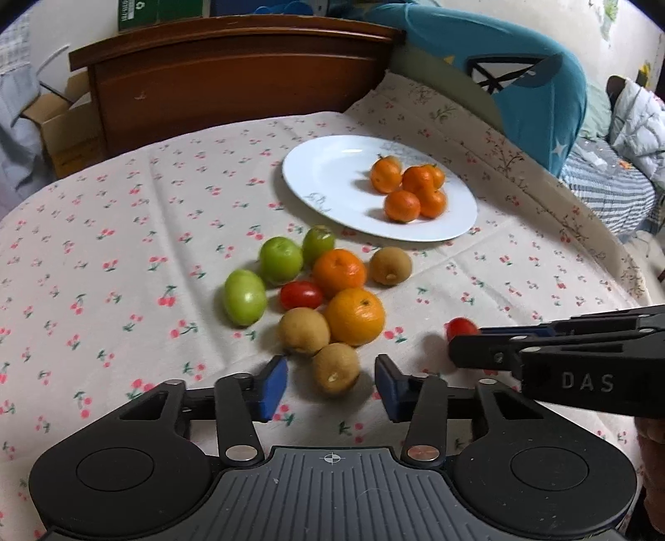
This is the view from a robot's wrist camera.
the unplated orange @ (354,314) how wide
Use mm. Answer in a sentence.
Side to side, the width of the unplated orange @ (354,314) is about 33 millimetres.
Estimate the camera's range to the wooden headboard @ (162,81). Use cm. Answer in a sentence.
From the lens, the wooden headboard @ (162,81) is about 29.7 centimetres away.
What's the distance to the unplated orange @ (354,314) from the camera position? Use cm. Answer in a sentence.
The distance between the lens and the unplated orange @ (354,314) is 17.0 centimetres.
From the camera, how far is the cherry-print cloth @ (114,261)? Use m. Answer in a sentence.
Along the camera's viewing axis, the cherry-print cloth @ (114,261) is 0.200 metres out.
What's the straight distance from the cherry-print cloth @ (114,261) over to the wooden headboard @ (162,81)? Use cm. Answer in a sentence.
The distance from the cherry-print cloth @ (114,261) to the wooden headboard @ (162,81) is 27.5 centimetres.
